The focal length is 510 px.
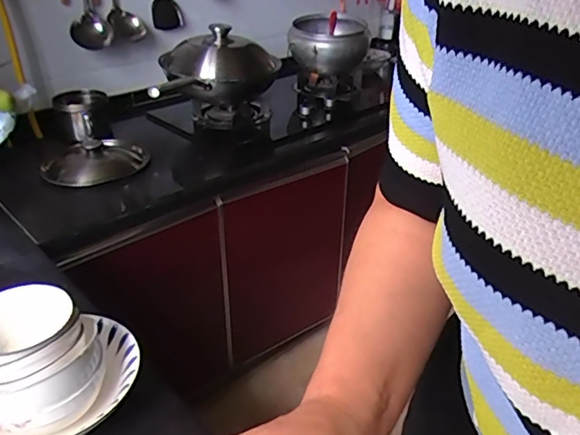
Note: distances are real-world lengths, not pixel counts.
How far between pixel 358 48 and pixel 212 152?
660mm

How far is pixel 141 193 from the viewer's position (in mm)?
1571

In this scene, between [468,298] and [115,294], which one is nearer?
[468,298]

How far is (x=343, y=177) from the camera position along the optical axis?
149.2cm

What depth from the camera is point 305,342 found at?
1.67m

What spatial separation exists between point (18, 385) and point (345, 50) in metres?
1.41

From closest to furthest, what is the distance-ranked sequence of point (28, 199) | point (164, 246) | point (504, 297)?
point (504, 297)
point (28, 199)
point (164, 246)

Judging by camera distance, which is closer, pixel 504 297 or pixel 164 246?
pixel 504 297

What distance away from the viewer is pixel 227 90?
1349 millimetres

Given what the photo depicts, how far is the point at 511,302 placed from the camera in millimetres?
207

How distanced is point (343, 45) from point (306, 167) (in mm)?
498

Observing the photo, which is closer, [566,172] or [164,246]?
[566,172]

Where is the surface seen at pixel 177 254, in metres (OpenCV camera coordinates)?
(-0.269, 0.088, 1.230)

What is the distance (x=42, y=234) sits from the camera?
1.14 metres

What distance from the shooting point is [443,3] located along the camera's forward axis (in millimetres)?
231

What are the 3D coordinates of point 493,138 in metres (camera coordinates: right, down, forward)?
(0.084, -0.032, 0.212)

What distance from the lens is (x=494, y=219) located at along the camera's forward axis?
207 millimetres

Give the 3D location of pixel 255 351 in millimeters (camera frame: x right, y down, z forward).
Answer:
(-105, 412, 1577)

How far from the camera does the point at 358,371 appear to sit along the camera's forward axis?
286mm

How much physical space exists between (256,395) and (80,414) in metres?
1.02

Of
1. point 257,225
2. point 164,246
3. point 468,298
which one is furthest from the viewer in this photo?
point 257,225

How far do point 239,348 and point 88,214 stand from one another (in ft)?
2.01

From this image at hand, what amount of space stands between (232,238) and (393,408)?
1070mm
